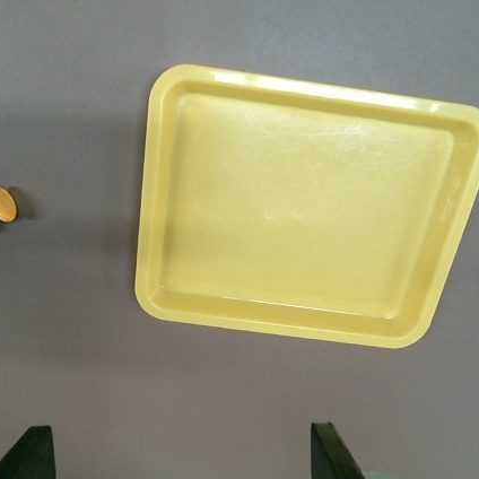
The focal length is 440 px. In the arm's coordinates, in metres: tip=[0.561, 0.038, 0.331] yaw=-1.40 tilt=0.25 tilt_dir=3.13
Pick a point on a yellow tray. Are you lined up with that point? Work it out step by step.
Yellow tray: at (298, 227)
Going straight down, the gripper lands at: (212, 218)
Offset right in the picture ≈ 0.095 m
Offset up in the picture ≈ -0.009 m
Picture right, in the arm's axes = (cos(yaw), sin(yaw)) = (cos(-1.40), sin(-1.40)) = (0.170, -0.985)
Picture up, in the arm's axes = (-sin(yaw), cos(yaw)) = (0.985, 0.170)
Move = offset right * picture right + offset up * picture up = 0.095 * (0.170, -0.985) + (-0.009) * (0.985, 0.170) = (0.007, -0.095) m
Goal = tip + move = (0.561, 0.038) + (0.007, -0.095) = (0.568, -0.057) m
Length of the move = sqrt(0.007^2 + (-0.095)^2) = 0.095 m
Lined up (within 0.02 m)? 0.095 >= 0.02, so no
